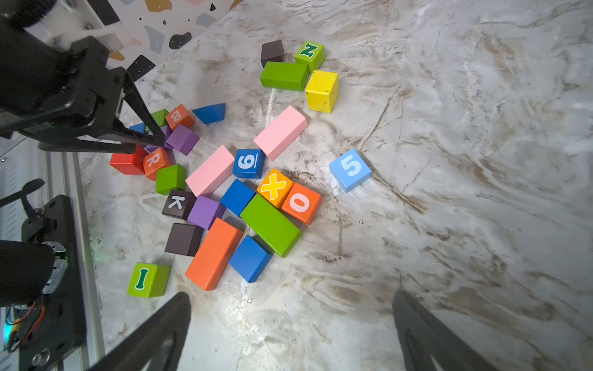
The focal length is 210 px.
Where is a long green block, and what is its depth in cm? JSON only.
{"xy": [262, 217], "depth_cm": 20.6}
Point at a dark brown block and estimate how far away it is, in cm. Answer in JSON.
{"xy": [272, 49], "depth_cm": 29.0}
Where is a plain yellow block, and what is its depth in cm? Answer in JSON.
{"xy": [322, 89], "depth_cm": 22.6}
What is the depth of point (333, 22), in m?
0.303
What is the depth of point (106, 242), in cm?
25.9
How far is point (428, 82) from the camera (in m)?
0.233
